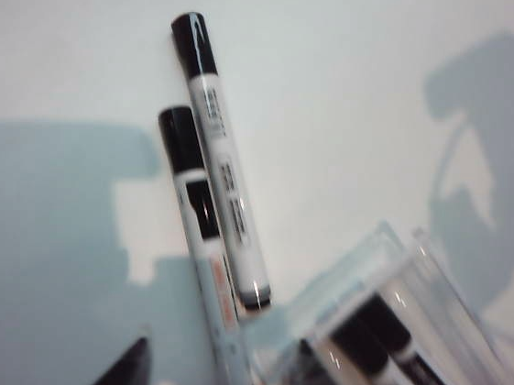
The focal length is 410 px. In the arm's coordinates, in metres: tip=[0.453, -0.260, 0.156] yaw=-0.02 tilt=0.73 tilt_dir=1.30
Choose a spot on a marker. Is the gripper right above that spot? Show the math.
Marker: at (221, 158)
Where the gripper would land: (193, 312)
Error right in the image ≈ 0.009 m
Error up in the image ≈ 0.071 m
Image right, in the arm's axes = (cos(yaw), sin(yaw)) = (cos(-0.02), sin(-0.02)) = (1.000, -0.020)
Image up, in the arm's axes = (-sin(yaw), cos(yaw)) = (0.020, 1.000)
Move = error right · image right + error up · image up = 0.009 · (1.000, -0.020) + 0.071 · (0.020, 1.000) = (0.010, 0.071) m
New position = tip + move = (0.453, -0.260) + (0.010, 0.071) = (0.463, -0.189) m
Length of the move = √(0.010² + 0.071²) = 0.072 m
Lined up (within 0.02 m)? 0.072 ≥ 0.02, so no
